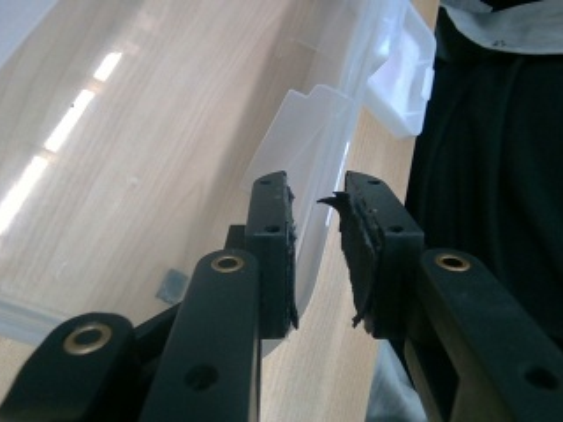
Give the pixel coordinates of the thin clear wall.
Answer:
[315,231]

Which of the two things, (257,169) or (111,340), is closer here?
(111,340)

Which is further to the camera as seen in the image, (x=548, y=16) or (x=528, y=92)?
(x=548, y=16)

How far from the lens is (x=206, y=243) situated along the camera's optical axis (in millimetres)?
202

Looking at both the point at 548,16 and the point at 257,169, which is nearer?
the point at 257,169

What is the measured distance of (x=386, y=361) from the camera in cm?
25.6

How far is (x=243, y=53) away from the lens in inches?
9.84

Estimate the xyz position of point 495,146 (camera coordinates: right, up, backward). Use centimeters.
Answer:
(15.1, 4.5, -26.5)

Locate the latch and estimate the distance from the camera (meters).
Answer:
(398, 65), 0.189 meters

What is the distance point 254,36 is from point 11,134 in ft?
0.511

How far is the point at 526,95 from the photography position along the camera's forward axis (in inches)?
11.03

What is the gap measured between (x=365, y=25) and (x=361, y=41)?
0.010 meters

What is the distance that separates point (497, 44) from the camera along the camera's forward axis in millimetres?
355

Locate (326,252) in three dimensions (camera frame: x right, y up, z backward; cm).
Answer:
(2.6, -2.4, -22.2)

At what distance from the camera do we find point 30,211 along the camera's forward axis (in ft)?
0.599

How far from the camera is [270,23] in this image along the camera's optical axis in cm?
26.5

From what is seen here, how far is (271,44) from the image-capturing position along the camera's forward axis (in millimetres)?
259

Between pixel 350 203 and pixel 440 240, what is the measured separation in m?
0.188

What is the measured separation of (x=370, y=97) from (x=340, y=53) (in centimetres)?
12.6
